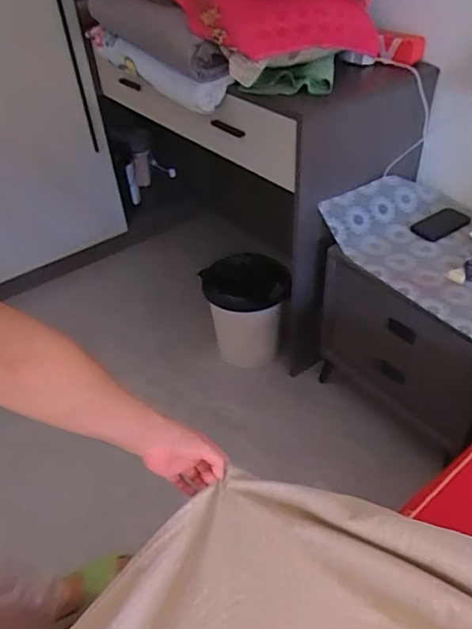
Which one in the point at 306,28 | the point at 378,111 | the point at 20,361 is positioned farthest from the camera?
the point at 378,111

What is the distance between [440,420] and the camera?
1.171 m

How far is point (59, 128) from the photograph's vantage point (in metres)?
2.008

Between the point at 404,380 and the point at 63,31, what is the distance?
1561 mm

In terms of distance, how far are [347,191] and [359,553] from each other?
3.104ft

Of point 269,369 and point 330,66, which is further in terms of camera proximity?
point 269,369

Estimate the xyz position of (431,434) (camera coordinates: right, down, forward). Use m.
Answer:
(0.478, 0.295, 1.202)

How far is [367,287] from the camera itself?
1.227 m

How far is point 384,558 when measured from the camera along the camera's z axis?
0.592 meters

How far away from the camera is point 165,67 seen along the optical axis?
4.248 ft

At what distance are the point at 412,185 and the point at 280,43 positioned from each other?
0.499m

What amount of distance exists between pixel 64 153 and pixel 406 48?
4.321ft

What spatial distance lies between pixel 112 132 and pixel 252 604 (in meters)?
2.240

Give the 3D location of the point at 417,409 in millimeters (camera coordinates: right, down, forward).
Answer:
(452, 237, 1228)

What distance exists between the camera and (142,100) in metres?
1.651

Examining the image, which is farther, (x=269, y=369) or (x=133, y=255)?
(x=133, y=255)

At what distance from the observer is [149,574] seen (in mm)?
612

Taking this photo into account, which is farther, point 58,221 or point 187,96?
point 58,221

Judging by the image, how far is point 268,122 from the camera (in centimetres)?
120.7

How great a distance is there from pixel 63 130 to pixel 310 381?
4.338ft

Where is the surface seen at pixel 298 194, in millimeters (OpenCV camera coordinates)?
(159, -297, 1296)

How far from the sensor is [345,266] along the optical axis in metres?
1.249

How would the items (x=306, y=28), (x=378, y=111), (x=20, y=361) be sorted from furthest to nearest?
(x=378, y=111) → (x=306, y=28) → (x=20, y=361)
